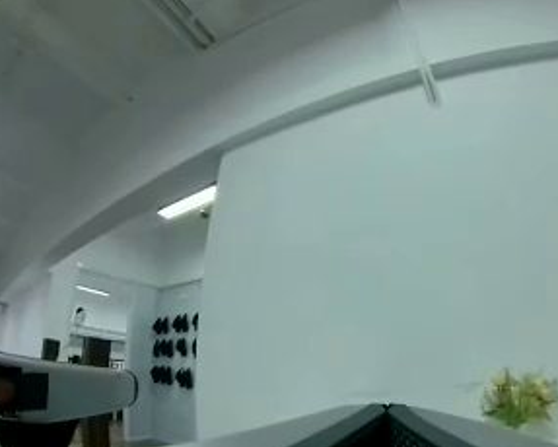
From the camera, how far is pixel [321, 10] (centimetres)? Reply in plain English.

From the viewpoint of this photo, pixel [321, 10] is 158.4 cm away.

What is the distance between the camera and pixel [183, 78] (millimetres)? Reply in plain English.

Pixel [183, 78] sits 2237 mm from the camera.

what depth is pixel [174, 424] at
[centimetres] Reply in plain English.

The distance from the camera to pixel [174, 424] is 336.2 cm.

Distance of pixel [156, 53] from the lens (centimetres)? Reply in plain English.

The distance from the camera to pixel [156, 53] is 256.2 cm.

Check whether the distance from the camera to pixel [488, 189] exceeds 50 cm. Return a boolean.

True

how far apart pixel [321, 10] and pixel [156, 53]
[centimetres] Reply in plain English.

The Euclidean distance from pixel [321, 10] to pixel [156, 53] measures 164.2 cm.

